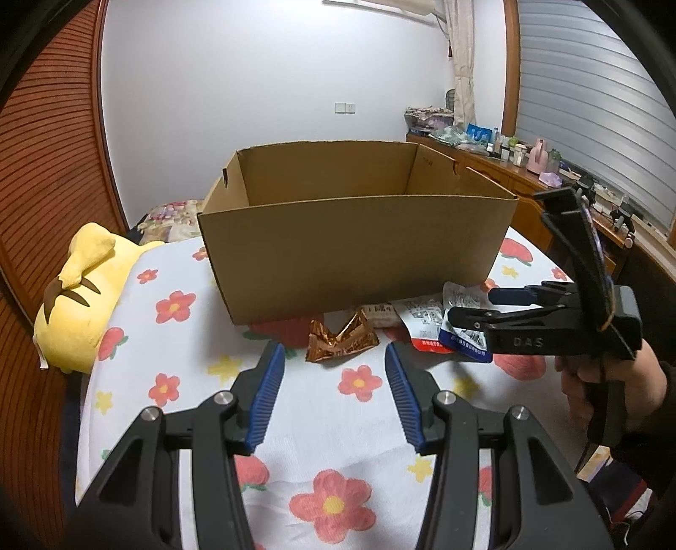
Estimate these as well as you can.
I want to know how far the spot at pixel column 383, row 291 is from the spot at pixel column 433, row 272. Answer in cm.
Approx. 5.7 centimetres.
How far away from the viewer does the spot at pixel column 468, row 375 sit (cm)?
Approx. 20.2 centimetres.
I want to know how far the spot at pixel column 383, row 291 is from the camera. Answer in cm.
Approx. 25.9 centimetres.
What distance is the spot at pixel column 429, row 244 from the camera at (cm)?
Approx. 22.9 centimetres.
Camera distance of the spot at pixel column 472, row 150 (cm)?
Approx. 144.6 centimetres.
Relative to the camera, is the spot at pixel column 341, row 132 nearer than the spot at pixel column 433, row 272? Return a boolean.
False
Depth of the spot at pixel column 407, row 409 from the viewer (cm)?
Approx. 8.2 centimetres.
